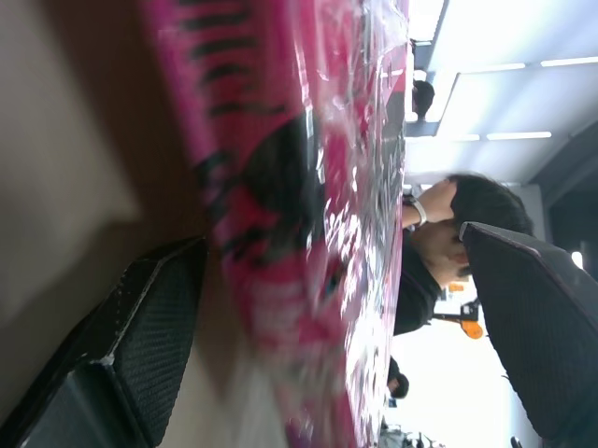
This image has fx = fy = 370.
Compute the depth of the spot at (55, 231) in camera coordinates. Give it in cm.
Roughly 6 cm.

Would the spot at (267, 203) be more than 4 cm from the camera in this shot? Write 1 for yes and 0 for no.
1

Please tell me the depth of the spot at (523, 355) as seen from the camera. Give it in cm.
Roughly 7 cm.

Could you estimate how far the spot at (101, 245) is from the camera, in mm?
Roughly 73 mm.

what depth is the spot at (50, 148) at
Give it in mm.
Roughly 63 mm.

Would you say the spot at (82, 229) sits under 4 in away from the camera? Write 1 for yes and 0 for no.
1

